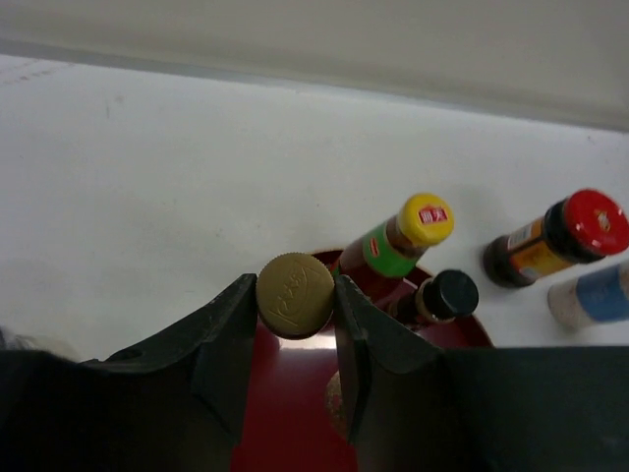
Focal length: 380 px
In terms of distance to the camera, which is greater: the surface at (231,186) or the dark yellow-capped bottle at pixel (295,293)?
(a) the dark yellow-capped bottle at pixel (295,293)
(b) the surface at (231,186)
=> (b) the surface at (231,186)
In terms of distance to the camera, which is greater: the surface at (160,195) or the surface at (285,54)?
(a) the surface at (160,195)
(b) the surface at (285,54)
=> (b) the surface at (285,54)
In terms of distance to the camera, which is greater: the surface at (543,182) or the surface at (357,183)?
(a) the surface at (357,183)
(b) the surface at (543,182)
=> (b) the surface at (543,182)
